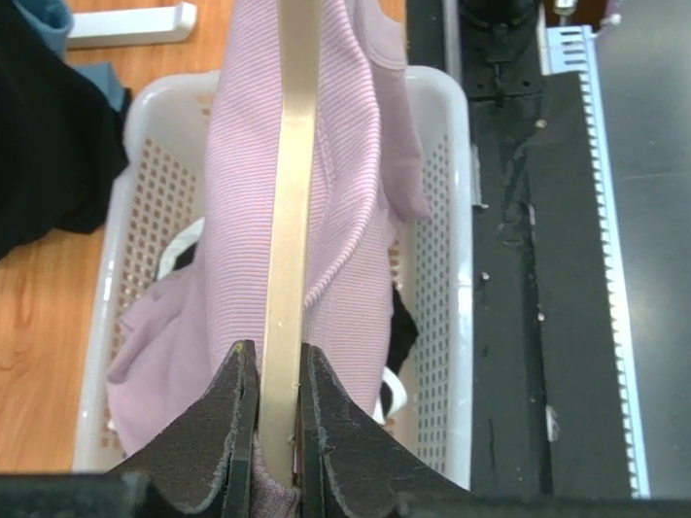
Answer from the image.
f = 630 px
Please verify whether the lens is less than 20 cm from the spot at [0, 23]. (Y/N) N
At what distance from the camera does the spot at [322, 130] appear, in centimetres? 16 cm
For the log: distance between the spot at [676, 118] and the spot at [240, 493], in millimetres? 608 mm
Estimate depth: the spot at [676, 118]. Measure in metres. 0.58 m
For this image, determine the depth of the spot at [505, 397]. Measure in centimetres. 51 cm
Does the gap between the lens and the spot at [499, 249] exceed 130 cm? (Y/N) N
